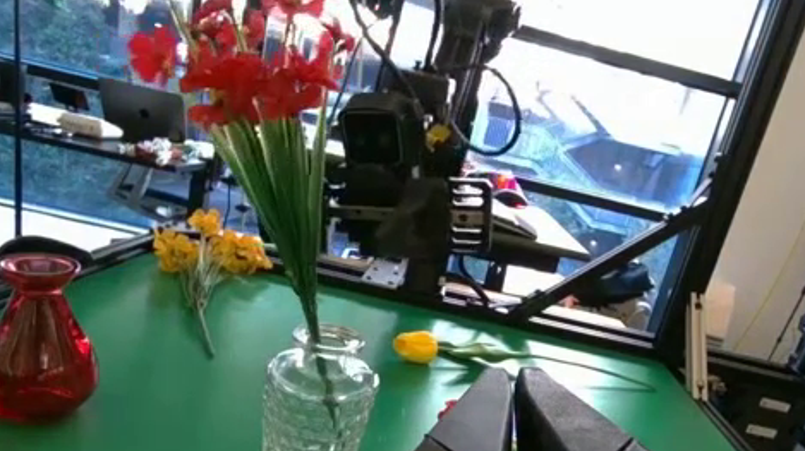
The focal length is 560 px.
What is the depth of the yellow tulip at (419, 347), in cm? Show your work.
Physical size ≈ 4.7 cm
Opposite edges: (393, 347), (438, 347)
Size in the image = 438 - 393 = 45 px
Depth = focal length × physical size / size in the image = 560 × 4.7 / 45 = 58.5 cm
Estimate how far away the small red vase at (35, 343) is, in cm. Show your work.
Physical size ≈ 11.0 cm
Opposite edges: (35, 254), (35, 420)
Size in the image = 420 - 254 = 166 px
Depth = focal length × physical size / size in the image = 560 × 11.0 / 166 = 37.1 cm
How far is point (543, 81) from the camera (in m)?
3.188
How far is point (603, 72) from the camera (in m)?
3.190
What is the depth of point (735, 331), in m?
3.361
